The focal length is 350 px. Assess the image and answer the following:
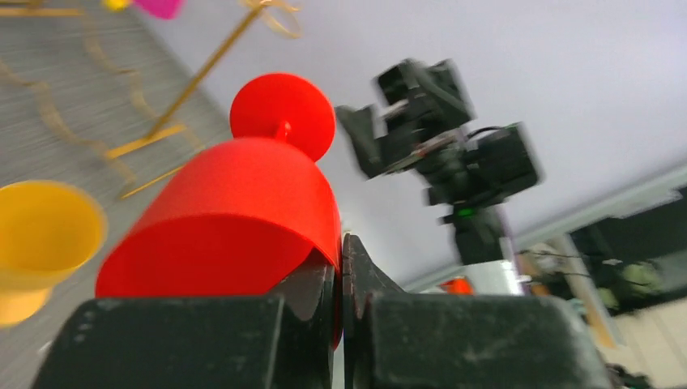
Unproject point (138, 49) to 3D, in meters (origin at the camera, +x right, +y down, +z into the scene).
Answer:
(-0.392, -0.281, 0.665)

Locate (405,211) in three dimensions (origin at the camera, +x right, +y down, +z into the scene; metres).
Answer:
(0.147, 0.039, 0.829)

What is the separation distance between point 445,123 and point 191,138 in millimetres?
516

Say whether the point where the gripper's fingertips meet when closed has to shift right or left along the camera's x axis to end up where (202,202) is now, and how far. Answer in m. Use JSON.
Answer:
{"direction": "left", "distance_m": 0.040}

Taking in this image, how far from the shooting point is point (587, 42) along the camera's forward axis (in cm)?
57.6

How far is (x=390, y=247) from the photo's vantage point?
0.890 m

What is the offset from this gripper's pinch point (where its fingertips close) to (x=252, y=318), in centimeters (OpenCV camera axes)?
(-0.5, -0.7, -11.6)

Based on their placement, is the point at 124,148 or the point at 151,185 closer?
the point at 124,148

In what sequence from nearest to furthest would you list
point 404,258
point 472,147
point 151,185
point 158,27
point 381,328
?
point 381,328 < point 472,147 < point 151,185 < point 158,27 < point 404,258

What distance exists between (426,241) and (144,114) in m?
0.653

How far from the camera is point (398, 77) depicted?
1.365ft

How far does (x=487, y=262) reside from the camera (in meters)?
0.424

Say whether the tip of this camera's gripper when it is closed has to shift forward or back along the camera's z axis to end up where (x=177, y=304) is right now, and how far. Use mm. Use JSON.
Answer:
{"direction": "back", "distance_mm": 116}

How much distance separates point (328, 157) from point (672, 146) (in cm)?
64.8

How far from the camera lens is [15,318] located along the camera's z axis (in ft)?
1.188

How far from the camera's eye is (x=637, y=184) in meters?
0.657

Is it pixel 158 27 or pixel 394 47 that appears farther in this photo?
pixel 158 27

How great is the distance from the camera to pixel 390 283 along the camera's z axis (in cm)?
8.9

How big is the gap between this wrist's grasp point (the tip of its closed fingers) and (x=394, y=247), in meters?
0.758

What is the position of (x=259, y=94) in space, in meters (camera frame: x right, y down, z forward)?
(-0.056, -0.067, 0.232)

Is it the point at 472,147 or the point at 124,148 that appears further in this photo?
the point at 124,148

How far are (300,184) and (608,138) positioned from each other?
0.721 meters

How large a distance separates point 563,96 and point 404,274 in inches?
21.18

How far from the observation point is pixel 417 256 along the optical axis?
879mm

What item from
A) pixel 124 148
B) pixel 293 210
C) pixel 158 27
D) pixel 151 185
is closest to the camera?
pixel 293 210

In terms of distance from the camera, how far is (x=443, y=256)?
86.0cm

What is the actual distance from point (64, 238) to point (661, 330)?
2.292 m
